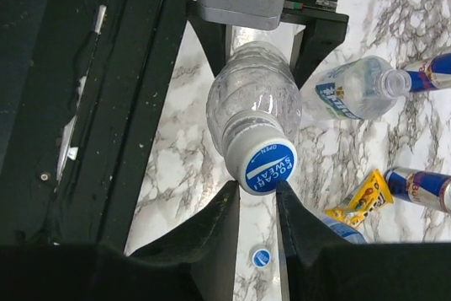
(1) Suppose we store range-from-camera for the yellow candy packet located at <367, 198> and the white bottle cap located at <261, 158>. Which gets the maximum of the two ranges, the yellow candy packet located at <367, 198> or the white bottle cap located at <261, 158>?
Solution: The yellow candy packet.
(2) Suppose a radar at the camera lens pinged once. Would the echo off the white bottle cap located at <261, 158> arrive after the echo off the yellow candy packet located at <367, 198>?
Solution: No.
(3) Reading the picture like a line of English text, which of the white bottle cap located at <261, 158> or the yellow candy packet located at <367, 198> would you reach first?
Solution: The white bottle cap.
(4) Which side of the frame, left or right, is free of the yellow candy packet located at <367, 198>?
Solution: Left.
